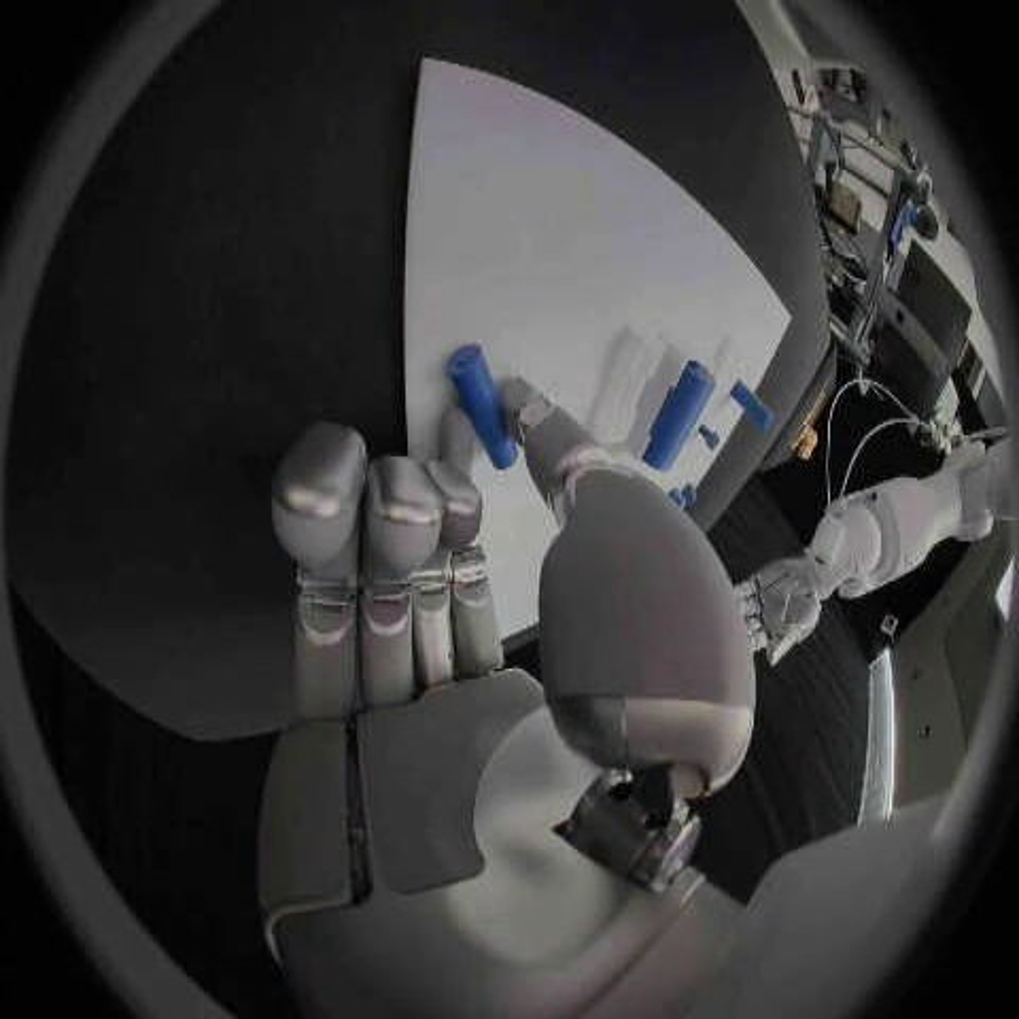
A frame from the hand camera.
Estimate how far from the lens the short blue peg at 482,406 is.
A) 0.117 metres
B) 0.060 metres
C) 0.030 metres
A
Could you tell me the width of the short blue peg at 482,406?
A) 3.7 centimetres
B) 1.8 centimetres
B
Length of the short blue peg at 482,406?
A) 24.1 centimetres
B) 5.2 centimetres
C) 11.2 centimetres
B
